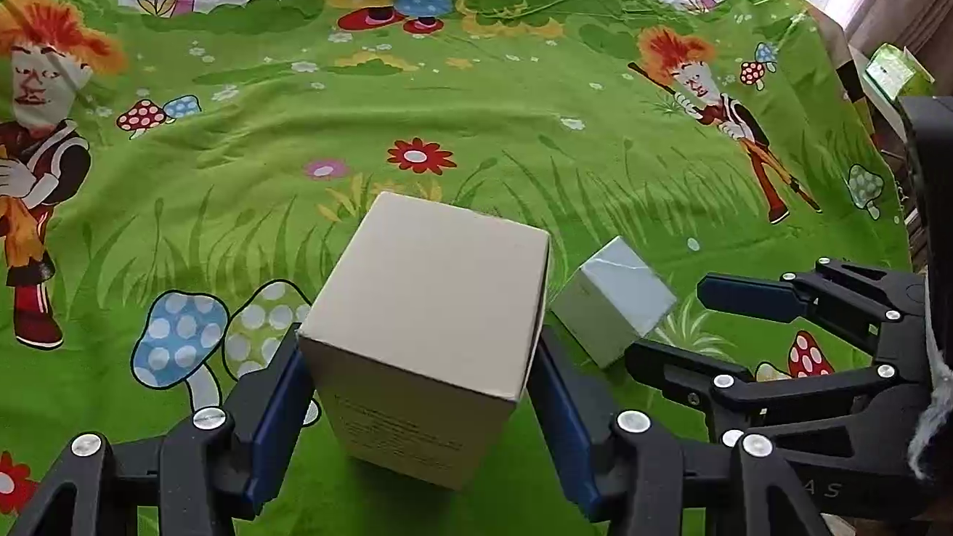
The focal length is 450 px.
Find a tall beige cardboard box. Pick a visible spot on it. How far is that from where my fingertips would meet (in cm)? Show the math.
Where the fingertips would meet: at (418, 331), depth: about 13.1 cm
Tall beige cardboard box: at (428, 338), depth: about 9.4 cm
Ahead = object depth - fingertip depth = 9.4 - 13.1 = -3.7 cm
Right of the fingertips: about 0.2 cm
Down from the fingertips: about -0.8 cm
Distance = sqrt(ahead^2 + right^2 + down^2) = sqrt((-3.7)^2 + 0.2^2 + (-0.8)^2) = 3.8 cm
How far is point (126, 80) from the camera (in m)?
0.271
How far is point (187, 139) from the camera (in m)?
0.257
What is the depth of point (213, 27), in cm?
32.4
